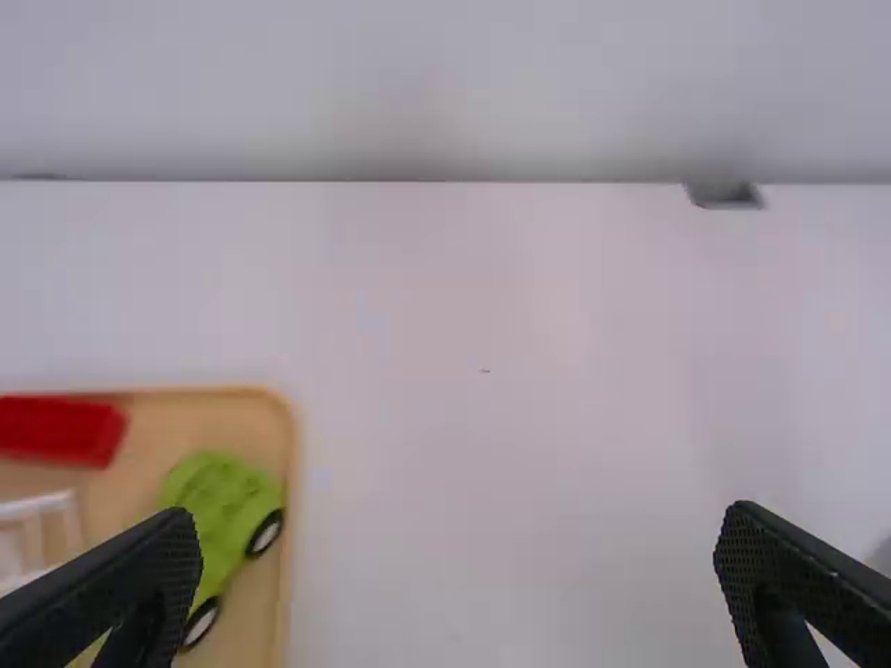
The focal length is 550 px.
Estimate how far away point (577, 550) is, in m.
0.305
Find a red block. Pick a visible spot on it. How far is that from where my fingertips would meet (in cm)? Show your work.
Where the fingertips would meet: at (460, 536), depth ≈ 9.5 cm
Red block: at (56, 430), depth ≈ 29.5 cm
Ahead = object depth − fingertip depth = 29.5 − 9.5 = 20.0 cm
Right of the fingertips ≈ -22.0 cm
Down from the fingertips ≈ 1.6 cm
Straight-line distance = √(ahead² + right² + down²) = √(20.0² + (-22.0)² + 1.6²) = 29.8 cm
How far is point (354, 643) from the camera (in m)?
0.272
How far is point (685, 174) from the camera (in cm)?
49.8
